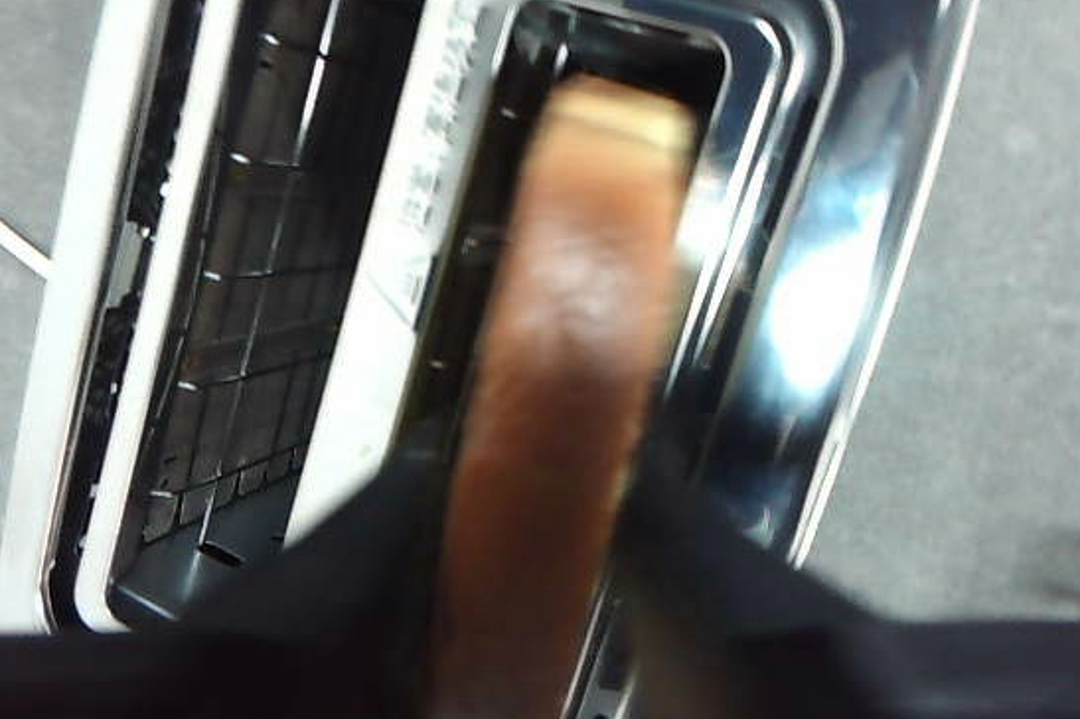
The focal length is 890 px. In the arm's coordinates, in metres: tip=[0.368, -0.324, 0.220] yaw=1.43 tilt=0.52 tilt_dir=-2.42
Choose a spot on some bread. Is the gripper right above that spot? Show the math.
Bread: at (555, 392)
Spot straight below the gripper: (569, 426)
Offset right in the picture ≈ 0.018 m
Offset up in the picture ≈ 0.015 m
Picture right, in the arm's axes = (cos(yaw), sin(yaw)) = (cos(1.43), sin(1.43)) = (0.140, 0.990)
Picture up, in the arm's axes = (-sin(yaw), cos(yaw)) = (-0.990, 0.140)
Move = offset right × picture right + offset up × picture up = 0.018 × (0.140, 0.990) + 0.015 × (-0.990, 0.140) = (-0.012, 0.020) m
Target = tip + move = (0.368, -0.324) + (-0.012, 0.020) = (0.356, -0.304) m
Length of the move = √((-0.012)² + 0.020²) = 0.023 m
Lined up (within 0.02 m)? 0.023 ≥ 0.02, so no
